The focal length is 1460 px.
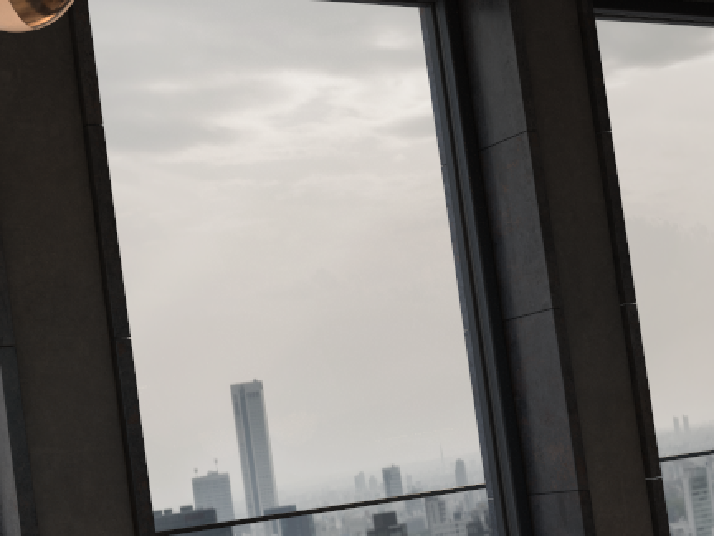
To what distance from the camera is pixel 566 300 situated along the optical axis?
4.92m

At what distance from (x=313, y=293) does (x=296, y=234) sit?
197 mm

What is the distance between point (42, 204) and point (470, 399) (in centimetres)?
172

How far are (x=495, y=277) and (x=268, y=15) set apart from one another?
1.17 m

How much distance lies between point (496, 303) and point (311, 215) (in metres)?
0.75

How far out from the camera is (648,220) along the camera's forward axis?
18.3 ft

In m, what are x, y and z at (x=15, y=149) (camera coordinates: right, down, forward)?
(-0.92, -0.32, 3.93)

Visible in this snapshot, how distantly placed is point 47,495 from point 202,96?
1433 mm

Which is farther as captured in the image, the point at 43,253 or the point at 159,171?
the point at 159,171

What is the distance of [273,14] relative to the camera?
4.81 meters

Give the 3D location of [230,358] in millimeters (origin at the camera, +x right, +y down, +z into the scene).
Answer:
(-389, 278, 4474)

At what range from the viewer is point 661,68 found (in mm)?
5772

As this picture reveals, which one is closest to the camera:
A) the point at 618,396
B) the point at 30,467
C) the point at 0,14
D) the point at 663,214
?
the point at 0,14

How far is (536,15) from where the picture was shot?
16.7 ft

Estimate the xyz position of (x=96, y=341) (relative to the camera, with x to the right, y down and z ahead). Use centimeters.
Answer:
(-71, 20, 395)

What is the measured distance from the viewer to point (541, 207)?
16.1 ft

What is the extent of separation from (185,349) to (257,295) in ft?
1.03

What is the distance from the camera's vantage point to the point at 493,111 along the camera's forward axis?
5061 millimetres

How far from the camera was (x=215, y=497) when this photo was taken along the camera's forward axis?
14.3 ft

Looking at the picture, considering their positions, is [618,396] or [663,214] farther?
[663,214]

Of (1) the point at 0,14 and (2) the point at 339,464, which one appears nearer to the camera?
(1) the point at 0,14

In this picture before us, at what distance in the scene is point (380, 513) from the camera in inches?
184

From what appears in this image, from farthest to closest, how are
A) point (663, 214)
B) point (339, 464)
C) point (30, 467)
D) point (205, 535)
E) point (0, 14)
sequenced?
point (663, 214), point (339, 464), point (205, 535), point (30, 467), point (0, 14)
